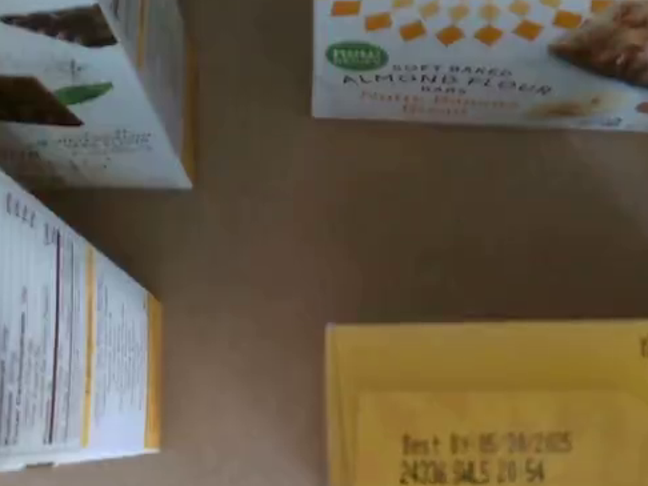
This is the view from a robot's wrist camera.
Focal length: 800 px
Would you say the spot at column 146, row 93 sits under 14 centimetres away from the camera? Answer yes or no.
No
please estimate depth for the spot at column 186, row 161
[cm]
About 27.7 centimetres
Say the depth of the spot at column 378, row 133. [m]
About 0.299 metres
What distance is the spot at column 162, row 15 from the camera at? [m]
About 0.241 metres
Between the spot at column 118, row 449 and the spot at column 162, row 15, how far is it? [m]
About 0.125 metres
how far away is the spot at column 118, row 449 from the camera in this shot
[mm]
About 214 millimetres
